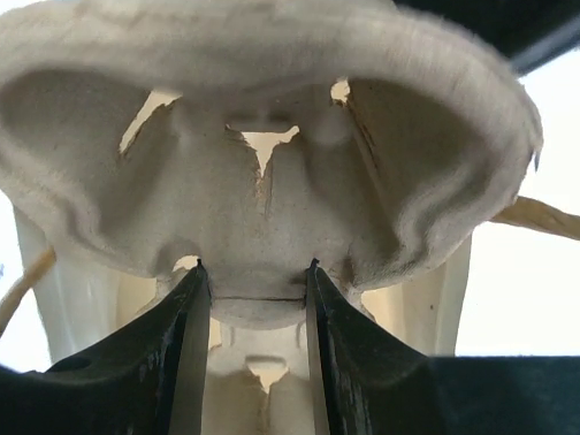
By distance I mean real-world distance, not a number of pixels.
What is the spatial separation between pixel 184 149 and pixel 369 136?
0.165 feet

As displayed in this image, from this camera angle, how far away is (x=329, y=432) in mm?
82

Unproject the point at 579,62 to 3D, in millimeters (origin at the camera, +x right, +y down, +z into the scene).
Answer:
(208, -111, 325)

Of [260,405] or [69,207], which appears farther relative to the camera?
[260,405]

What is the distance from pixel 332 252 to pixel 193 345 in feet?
0.169

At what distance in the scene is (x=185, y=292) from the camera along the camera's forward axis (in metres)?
0.114

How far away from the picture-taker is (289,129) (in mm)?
124

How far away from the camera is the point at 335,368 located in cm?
7.6

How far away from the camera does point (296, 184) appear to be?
130 mm

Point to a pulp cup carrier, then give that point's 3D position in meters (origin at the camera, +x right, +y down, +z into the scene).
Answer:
(242, 157), at (-0.013, -0.017, 0.127)

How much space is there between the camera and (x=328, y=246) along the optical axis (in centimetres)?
13.7

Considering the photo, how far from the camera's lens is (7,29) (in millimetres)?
72

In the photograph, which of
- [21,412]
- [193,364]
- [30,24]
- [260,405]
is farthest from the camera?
[260,405]

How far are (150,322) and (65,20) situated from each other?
0.059 metres

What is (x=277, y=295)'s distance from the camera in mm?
148

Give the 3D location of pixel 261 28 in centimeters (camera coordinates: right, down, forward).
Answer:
(-0.5, -3.1, 7.3)

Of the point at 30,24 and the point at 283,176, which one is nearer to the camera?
the point at 30,24

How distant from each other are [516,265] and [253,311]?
0.340m
